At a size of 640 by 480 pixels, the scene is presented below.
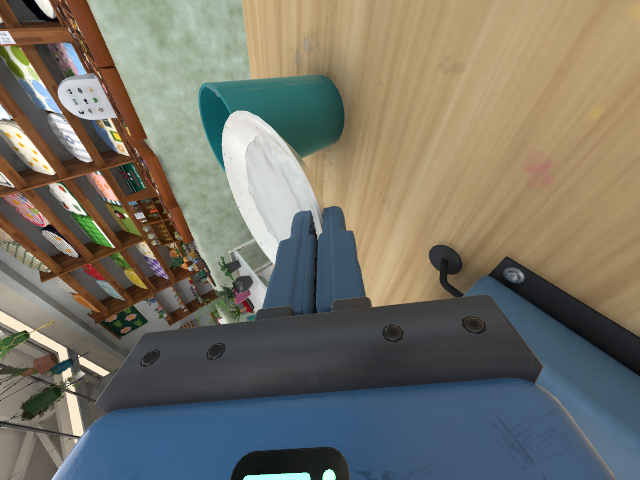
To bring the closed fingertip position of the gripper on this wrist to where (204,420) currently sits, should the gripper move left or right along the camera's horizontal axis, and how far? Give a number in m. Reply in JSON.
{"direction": "left", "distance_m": 0.023}

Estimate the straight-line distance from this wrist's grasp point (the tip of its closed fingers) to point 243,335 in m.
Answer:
0.095

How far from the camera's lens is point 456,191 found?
23.0 cm

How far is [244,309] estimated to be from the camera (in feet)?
7.272

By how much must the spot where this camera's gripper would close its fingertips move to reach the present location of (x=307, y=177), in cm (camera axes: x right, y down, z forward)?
(-0.7, -2.6, -1.9)

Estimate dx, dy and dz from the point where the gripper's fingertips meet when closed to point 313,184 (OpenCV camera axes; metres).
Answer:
(-0.004, -0.024, -0.011)

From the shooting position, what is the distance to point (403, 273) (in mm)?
333

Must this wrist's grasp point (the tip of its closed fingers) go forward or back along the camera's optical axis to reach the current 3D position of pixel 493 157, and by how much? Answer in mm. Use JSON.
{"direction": "forward", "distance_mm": 43}

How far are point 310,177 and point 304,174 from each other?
0.042 ft

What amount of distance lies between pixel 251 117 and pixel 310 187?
0.056 metres

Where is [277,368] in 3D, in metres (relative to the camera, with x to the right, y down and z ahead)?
(-0.009, 0.028, 0.057)

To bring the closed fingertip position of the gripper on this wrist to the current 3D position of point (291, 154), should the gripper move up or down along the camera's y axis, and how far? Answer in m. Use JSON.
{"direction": "up", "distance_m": 0.038}

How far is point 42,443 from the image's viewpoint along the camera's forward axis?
3.780 metres

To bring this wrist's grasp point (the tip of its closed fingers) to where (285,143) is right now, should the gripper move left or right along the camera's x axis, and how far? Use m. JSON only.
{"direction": "left", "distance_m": 0.019}

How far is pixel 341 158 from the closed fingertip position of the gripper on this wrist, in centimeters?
20.0

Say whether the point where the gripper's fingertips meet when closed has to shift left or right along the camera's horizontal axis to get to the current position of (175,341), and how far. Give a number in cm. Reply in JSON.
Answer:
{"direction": "left", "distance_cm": 3.9}

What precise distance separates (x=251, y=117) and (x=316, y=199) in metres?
0.062

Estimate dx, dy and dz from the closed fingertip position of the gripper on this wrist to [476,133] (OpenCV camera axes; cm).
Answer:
(12.0, -7.6, 4.4)

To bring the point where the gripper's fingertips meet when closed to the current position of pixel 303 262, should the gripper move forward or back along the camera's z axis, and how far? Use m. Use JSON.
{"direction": "back", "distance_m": 0.048}

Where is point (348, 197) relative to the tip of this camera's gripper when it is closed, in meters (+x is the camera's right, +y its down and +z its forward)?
(0.038, -0.052, 0.196)
